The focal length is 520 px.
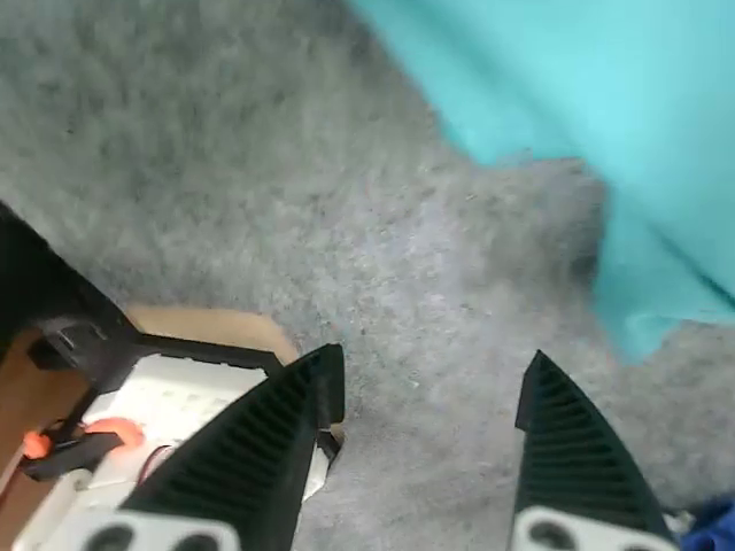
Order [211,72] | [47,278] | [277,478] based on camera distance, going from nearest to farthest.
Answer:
[277,478]
[211,72]
[47,278]

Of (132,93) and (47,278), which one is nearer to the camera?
(132,93)

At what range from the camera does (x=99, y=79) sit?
0.161 m

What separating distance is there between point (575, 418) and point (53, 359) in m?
0.300

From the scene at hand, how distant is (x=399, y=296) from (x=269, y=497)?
0.119m

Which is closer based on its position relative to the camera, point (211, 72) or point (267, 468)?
point (267, 468)

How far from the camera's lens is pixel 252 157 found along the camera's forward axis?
173mm

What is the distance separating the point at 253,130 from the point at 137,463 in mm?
158

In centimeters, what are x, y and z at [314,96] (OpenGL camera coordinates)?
(-2.0, 5.5, -16.0)

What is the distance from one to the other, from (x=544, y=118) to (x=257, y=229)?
0.103 metres

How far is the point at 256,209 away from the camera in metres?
0.183

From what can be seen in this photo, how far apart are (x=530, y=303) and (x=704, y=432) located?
10.3 cm

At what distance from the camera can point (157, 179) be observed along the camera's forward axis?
7.05 inches

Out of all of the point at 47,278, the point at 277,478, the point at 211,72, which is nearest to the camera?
the point at 277,478

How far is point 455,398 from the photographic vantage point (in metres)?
0.224

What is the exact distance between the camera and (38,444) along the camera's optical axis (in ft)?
0.744

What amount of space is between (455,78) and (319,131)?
0.149ft

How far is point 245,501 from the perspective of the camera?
83mm

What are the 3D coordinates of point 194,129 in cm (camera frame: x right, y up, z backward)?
(-6.0, 4.8, -16.8)

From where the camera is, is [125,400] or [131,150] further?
[125,400]

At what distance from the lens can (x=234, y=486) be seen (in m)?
0.086

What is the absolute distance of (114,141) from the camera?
17.2cm

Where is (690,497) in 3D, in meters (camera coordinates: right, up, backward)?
(0.147, -0.105, -0.245)
